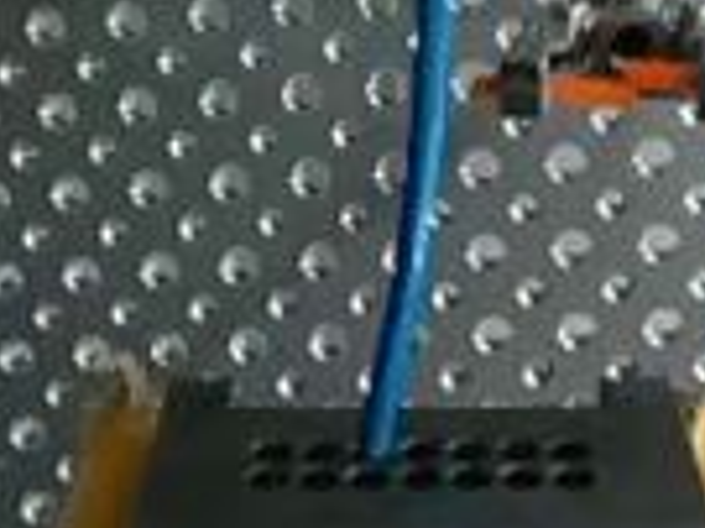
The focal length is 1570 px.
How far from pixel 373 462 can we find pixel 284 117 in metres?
0.258

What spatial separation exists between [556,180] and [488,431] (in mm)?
247

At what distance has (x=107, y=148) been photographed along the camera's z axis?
0.379 meters

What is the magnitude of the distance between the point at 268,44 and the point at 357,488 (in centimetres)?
26.2

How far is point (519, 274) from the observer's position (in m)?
0.366

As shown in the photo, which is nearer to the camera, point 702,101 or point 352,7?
point 702,101

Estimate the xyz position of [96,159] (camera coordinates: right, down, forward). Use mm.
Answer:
(-61, -25, 378)

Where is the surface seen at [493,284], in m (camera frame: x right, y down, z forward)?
(0.033, 0.005, 0.367)

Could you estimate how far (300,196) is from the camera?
370 mm

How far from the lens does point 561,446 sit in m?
0.114

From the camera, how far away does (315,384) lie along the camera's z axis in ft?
1.251

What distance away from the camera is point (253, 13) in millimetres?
361

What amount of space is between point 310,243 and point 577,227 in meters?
0.063

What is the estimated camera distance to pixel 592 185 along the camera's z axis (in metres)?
0.357

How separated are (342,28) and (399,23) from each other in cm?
1.3

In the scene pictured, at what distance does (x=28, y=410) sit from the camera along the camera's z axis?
397 mm

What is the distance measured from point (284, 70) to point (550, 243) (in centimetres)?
7.3

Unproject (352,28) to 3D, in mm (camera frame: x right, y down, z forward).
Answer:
(0, -54, 358)

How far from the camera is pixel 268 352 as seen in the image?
1.252 feet

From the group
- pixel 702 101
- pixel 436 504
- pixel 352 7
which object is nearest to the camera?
pixel 436 504

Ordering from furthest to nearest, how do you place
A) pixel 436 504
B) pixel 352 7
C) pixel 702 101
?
pixel 352 7 → pixel 702 101 → pixel 436 504
